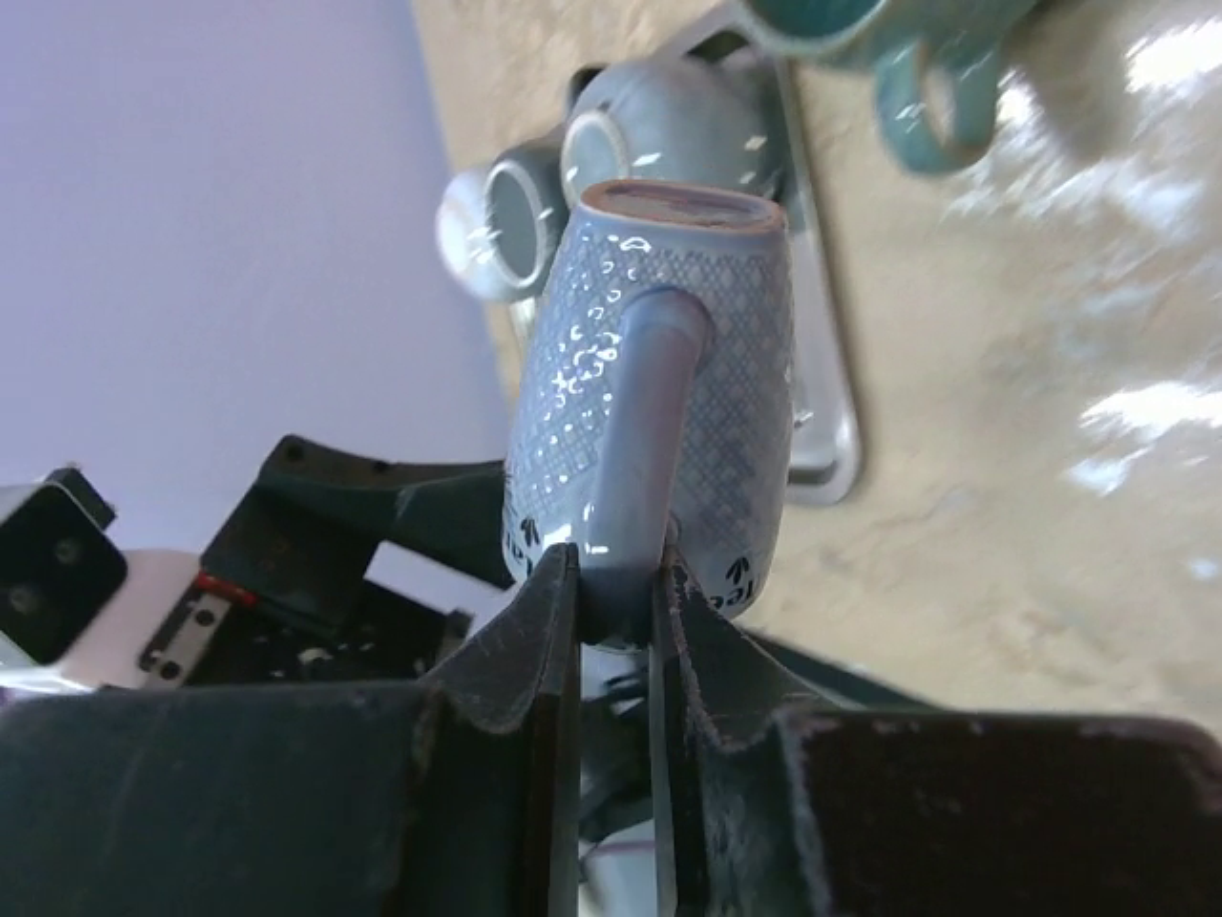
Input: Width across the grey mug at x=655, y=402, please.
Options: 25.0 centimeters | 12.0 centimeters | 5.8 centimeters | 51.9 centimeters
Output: 5.8 centimeters
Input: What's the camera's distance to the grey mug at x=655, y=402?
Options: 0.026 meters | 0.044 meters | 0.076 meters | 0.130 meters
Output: 0.130 meters
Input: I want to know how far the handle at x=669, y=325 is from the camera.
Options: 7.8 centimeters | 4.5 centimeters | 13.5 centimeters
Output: 13.5 centimeters
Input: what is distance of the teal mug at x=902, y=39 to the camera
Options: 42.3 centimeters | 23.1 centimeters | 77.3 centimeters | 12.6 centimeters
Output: 23.1 centimeters
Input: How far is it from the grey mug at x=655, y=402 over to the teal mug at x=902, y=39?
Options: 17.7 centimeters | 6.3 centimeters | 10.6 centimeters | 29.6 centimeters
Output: 17.7 centimeters
